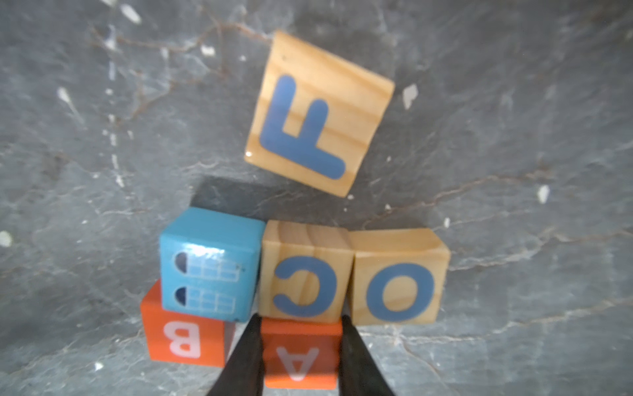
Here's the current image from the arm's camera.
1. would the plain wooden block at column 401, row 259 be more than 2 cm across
Yes
